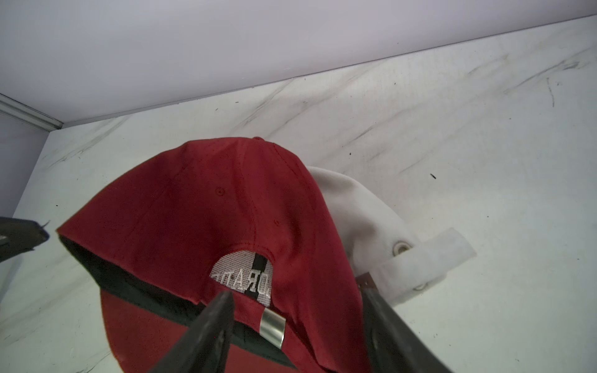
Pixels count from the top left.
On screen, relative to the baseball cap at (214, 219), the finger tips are lower.
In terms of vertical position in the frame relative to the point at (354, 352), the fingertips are further up.
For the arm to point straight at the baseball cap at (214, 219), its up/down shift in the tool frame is 2 cm down.
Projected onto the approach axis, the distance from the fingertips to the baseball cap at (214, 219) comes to 9 cm.
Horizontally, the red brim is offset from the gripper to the left.
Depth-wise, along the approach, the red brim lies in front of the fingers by 3 cm.
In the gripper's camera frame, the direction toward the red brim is down.
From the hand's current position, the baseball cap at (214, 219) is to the left.
